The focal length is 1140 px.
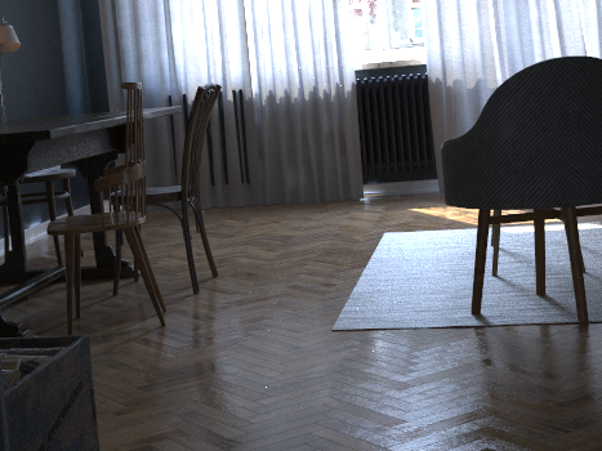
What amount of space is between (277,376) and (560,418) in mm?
827

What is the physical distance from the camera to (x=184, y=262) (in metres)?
5.28

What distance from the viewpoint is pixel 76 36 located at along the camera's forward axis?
732 centimetres

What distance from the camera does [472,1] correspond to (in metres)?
6.84

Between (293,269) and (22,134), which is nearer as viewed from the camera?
(22,134)

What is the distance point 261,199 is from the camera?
721 centimetres

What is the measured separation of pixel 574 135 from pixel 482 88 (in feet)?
11.3

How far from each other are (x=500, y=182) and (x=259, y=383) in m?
1.01

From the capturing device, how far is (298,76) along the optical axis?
707 cm

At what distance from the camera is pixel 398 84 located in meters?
7.02

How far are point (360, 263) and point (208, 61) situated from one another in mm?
2673

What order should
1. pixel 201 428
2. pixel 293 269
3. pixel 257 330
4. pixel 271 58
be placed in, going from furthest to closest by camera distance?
pixel 271 58 → pixel 293 269 → pixel 257 330 → pixel 201 428

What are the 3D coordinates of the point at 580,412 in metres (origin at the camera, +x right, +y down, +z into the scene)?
(0.64, 0.43, 2.73)

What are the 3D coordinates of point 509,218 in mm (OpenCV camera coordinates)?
(670, -26, 3771)

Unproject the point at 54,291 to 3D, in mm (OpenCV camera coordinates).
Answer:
(-1036, 280, 4772)

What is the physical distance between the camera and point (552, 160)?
3524 millimetres

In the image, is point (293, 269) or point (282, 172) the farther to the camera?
point (282, 172)

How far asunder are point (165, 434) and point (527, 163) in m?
1.45

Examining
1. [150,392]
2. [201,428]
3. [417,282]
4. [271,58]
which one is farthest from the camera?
[271,58]

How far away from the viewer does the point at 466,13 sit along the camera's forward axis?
6.82 m

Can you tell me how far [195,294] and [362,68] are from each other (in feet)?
9.91

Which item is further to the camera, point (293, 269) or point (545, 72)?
point (293, 269)

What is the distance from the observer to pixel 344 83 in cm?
699
